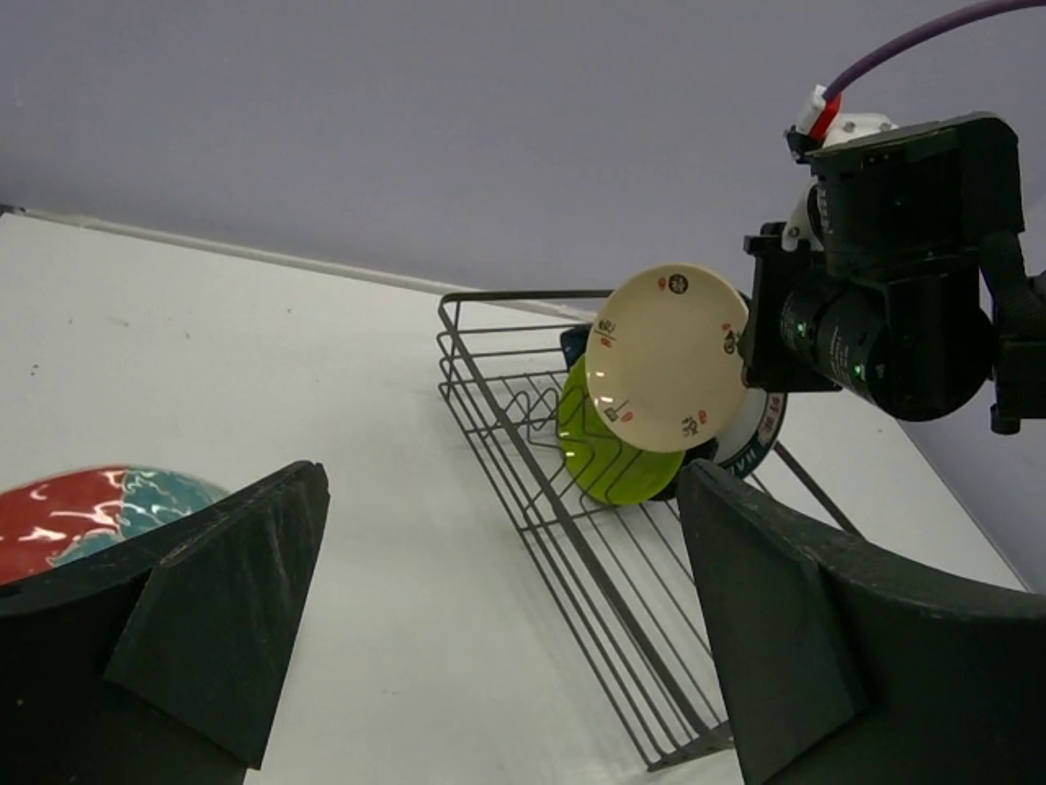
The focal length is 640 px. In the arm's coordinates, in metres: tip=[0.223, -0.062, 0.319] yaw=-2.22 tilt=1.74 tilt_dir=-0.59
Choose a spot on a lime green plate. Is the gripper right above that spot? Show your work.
Lime green plate: at (623, 475)
Spot straight below the gripper: below the picture
Gap right in the picture ≈ 0.185 m
Gap up in the picture ≈ 0.281 m
Picture right, in the arm's axes = (cos(yaw), sin(yaw)) = (cos(-2.22), sin(-2.22)) = (-0.605, -0.797)
Picture up, in the arm's axes = (-sin(yaw), cos(yaw)) = (0.797, -0.605)
Move = gap right × picture right + gap up × picture up = 0.185 × (-0.605, -0.797) + 0.281 × (0.797, -0.605) = (0.112, -0.317) m
New position = tip + move = (0.223, -0.062) + (0.112, -0.317) = (0.335, -0.379) m
Length of the move = √(0.112² + (-0.317)²) = 0.336 m
Lined up (within 0.02 m)? 0.336 ≥ 0.02, so no
